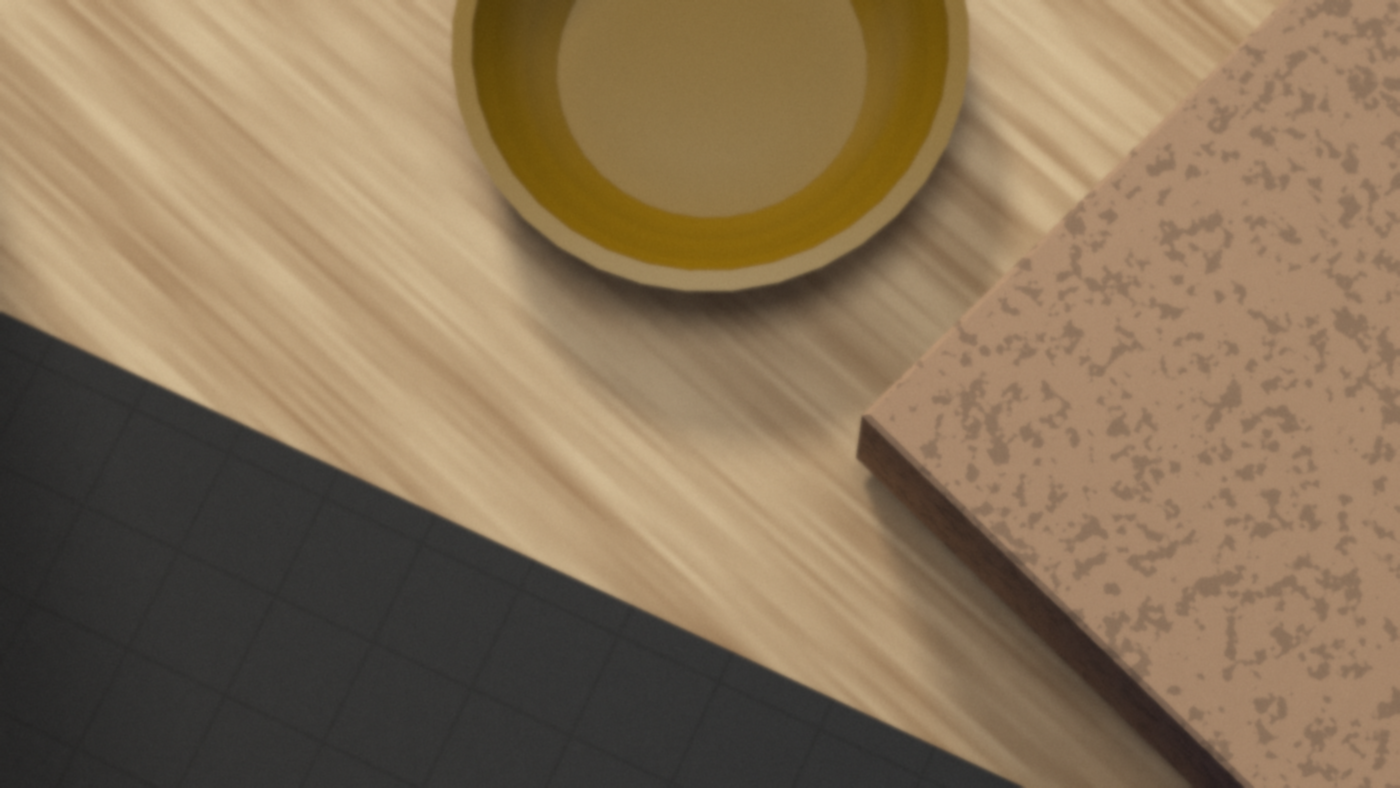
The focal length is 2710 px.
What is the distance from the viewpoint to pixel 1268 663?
1.184 ft

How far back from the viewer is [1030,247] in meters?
0.409

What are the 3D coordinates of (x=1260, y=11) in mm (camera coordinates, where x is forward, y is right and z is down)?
(416, 86, -59)

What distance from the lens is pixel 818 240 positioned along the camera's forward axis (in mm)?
395

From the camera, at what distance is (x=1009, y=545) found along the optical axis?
1.199 ft

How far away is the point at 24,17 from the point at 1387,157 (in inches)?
8.16

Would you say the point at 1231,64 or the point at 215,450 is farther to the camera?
the point at 215,450

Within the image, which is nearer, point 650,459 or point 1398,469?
point 1398,469

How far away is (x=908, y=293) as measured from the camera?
408mm

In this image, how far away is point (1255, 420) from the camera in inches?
14.49

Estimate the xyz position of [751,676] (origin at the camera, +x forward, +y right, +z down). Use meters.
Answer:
(0.394, 0.007, 0.041)

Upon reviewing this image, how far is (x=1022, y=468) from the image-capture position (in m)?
0.368

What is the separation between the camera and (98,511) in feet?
1.319

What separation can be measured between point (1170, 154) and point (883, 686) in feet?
0.286

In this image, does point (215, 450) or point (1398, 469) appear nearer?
point (1398, 469)

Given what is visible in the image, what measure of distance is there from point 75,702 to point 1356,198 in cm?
19.7

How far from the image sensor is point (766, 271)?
39.2cm

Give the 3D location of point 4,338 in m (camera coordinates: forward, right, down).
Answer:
(0.408, -0.105, -0.008)

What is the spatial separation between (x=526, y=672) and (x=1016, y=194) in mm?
103

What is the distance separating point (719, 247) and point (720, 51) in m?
0.033

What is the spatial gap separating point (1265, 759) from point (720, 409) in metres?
0.097
